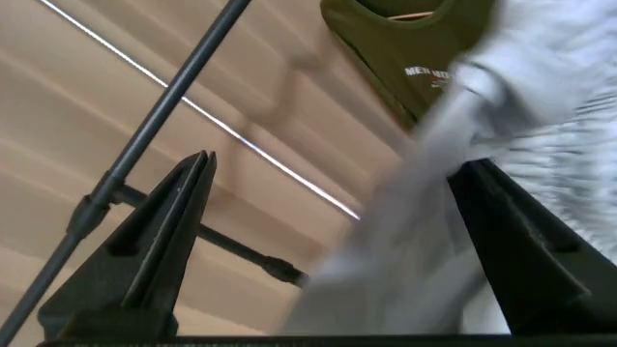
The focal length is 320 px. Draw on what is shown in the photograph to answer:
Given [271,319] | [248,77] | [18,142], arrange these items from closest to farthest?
[18,142] → [248,77] → [271,319]

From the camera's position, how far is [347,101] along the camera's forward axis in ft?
2.650

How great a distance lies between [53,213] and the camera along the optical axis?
1.811 feet

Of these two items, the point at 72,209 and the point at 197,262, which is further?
the point at 197,262

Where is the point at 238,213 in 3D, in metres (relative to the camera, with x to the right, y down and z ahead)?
(-0.171, 0.097, 0.767)

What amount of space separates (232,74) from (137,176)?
0.908 ft

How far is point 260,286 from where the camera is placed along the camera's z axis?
0.863 metres

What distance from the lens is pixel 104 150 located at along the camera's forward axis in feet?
1.848

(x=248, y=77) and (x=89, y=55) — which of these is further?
(x=248, y=77)

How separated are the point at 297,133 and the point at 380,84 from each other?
0.242m

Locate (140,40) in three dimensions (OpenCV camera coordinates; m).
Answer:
(-0.287, -0.228, 0.530)

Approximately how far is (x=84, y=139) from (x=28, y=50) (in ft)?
0.506

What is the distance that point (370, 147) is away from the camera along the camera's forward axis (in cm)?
88.0

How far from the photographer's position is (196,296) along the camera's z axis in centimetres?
75.0

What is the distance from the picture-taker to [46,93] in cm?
51.4

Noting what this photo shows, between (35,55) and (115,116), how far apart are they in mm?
141

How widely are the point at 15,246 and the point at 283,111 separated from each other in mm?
557

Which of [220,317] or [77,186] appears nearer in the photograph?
[77,186]

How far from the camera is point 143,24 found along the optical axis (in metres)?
0.530

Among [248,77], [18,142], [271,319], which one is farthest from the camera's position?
[271,319]

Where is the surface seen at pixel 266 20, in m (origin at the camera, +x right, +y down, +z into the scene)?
(-0.087, -0.316, 0.647)

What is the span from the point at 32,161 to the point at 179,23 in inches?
13.51

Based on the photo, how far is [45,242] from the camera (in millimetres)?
548
